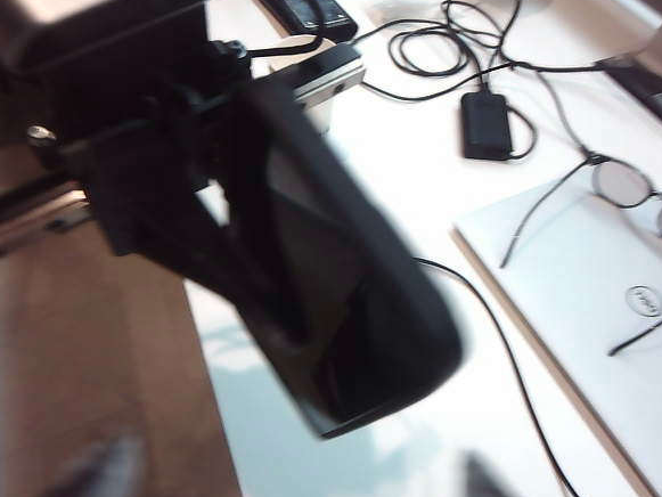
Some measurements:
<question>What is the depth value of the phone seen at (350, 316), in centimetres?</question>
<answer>The depth is 13.5 cm.</answer>
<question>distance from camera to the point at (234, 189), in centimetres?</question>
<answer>That's 16.4 cm.</answer>
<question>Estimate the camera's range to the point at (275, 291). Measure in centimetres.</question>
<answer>17.1 cm or so.</answer>
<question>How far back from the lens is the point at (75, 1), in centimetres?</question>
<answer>Estimated at 10.1 cm.</answer>
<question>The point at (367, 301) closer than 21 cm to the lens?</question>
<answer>yep</answer>
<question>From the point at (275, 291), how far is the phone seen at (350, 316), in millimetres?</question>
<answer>About 43 mm apart.</answer>
